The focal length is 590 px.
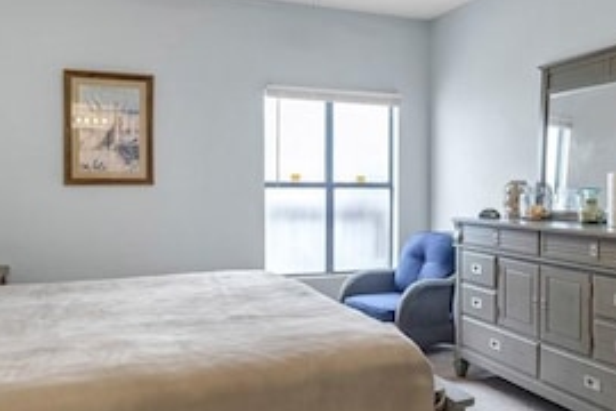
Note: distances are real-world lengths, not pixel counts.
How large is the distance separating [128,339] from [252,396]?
593 mm

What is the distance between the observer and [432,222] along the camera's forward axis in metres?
5.33

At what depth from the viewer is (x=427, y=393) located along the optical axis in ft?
6.92

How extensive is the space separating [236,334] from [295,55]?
3.15 meters

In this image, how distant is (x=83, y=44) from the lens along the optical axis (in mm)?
4367

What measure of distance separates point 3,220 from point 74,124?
804mm

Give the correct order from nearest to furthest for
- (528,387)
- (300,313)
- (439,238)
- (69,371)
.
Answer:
(69,371) → (300,313) → (528,387) → (439,238)

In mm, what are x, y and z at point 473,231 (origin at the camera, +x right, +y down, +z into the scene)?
(1087, 166, 3778)

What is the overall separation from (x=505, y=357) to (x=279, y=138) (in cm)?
257

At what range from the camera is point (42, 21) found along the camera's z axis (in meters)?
4.28

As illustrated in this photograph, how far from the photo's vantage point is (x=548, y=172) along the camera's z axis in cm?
384

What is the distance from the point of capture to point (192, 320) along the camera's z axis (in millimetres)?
2540

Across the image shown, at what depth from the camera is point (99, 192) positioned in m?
4.47

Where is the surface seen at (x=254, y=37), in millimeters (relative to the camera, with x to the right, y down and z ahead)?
(-408, -1352, 4774)

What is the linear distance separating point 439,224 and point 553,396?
7.56ft

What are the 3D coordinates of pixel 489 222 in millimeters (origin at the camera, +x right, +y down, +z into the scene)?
(1133, 102, 3585)

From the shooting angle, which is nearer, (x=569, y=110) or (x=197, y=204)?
(x=569, y=110)

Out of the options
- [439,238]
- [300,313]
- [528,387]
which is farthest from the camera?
[439,238]

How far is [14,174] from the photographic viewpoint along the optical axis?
14.1 ft

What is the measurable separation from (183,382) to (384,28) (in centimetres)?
406

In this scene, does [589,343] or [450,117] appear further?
[450,117]

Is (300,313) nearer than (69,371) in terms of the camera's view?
No

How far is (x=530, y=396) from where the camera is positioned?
358 centimetres
